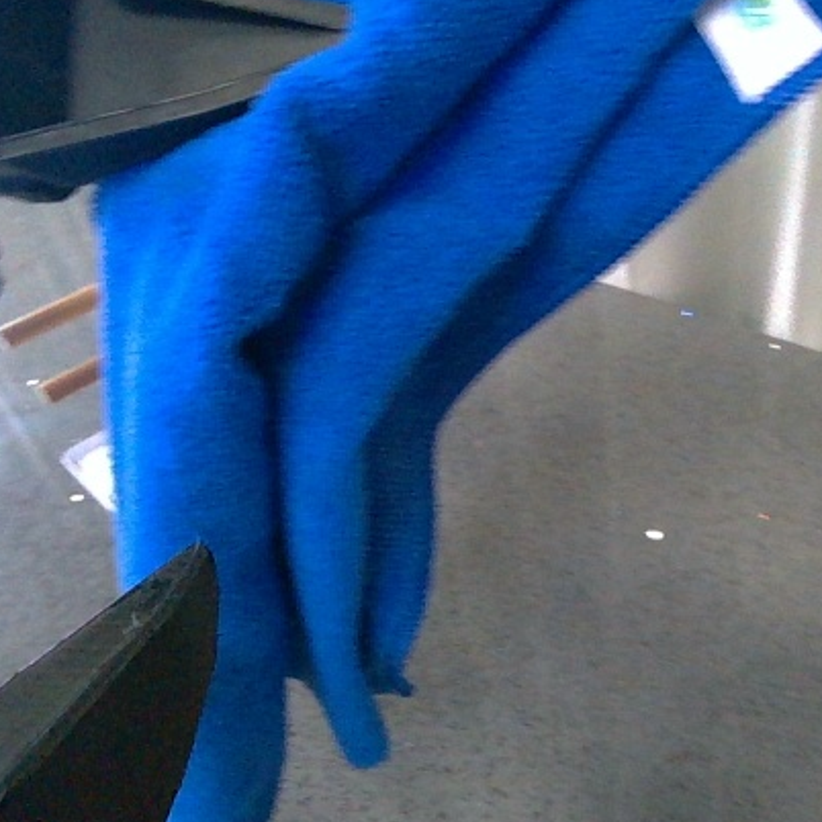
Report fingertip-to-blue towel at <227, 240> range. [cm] 6.9cm
